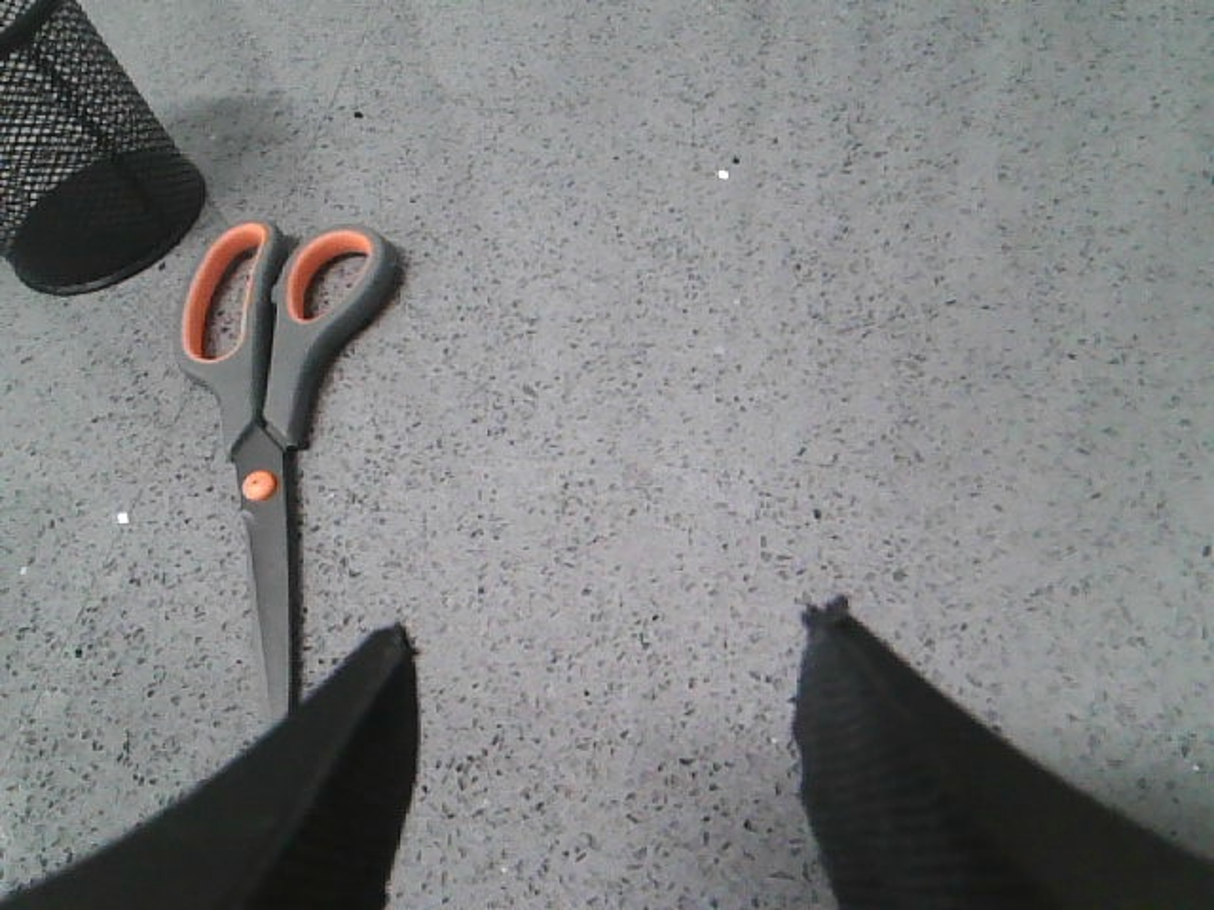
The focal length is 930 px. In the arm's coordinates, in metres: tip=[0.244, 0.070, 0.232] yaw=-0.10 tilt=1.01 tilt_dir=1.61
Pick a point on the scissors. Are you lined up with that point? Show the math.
Scissors: pixel (262, 383)
Where the gripper would land if lowered straight down: (734, 880)
Gap right in the image ≈ -0.141 m
Gap up in the image ≈ 0.159 m
Image right, in the arm's axes = (cos(yaw), sin(yaw)) = (cos(-0.10), sin(-0.10)) = (0.995, -0.100)
Image up, in the arm's axes = (-sin(yaw), cos(yaw)) = (0.100, 0.995)
Move = gap right × image right + gap up × image up = -0.141 × (0.995, -0.100) + 0.159 × (0.100, 0.995) = (-0.124, 0.172) m
Target = tip + move = (0.244, 0.070) + (-0.124, 0.172) = (0.120, 0.242) m
Distance to move = √((-0.124)² + 0.172²) = 0.212 m
Lined up (within 0.02 m)? 0.212 ≥ 0.02, so no
